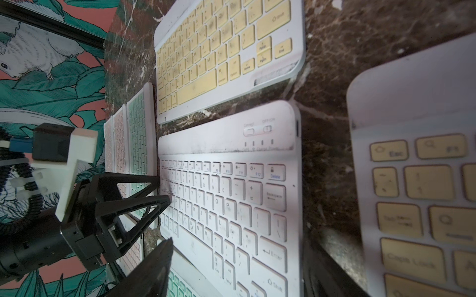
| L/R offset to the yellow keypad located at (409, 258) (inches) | right by 3.4 |
